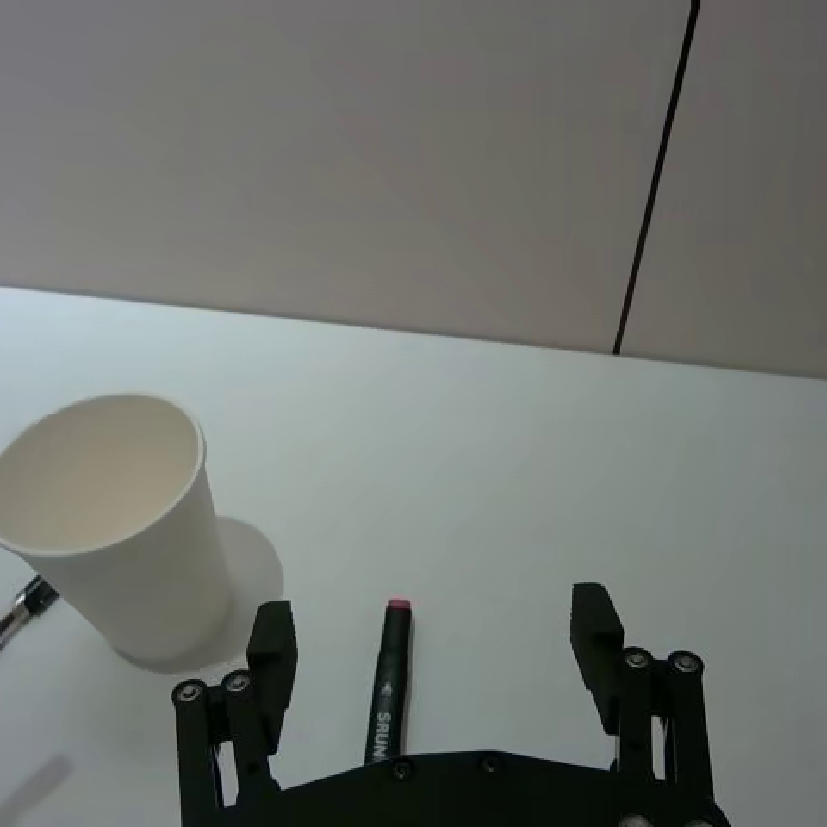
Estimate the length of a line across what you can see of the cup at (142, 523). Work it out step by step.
Physical span: about 12.5 cm
Edge pixels: (33, 425), (229, 601)
Span in pixels = sqrt((229 - 33)^2 + (601 - 425)^2) = 263 px
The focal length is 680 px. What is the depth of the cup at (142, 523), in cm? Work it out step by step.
Distance = focal length * physical span / span in pixels = 680 * 12.5 / 263 = 32.3 cm
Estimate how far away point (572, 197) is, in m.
0.412
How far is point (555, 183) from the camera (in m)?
0.408
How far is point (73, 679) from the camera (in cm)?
33.2
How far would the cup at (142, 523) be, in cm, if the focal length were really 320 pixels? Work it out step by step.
Distance = focal length * physical span / span in pixels = 320 * 12.5 / 263 = 15.2 cm
